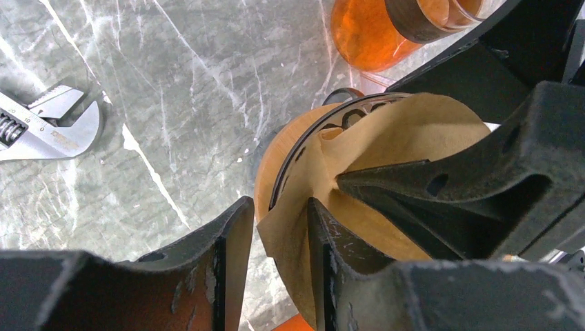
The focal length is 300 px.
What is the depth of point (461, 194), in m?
0.09
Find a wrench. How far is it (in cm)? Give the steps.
Location: (33, 139)
Edges: (49, 91), (51, 158)
Span in pixels = √((51 - 49)² + (158 - 91)²) = 67 px
Physical span ≈ 4.8 cm
Depth = focal length × physical span / span in pixels = 300 × 4.8 / 67 = 21.5 cm
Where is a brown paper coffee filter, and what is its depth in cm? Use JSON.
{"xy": [423, 127], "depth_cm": 13.2}
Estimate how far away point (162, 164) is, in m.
0.25
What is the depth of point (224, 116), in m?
0.27
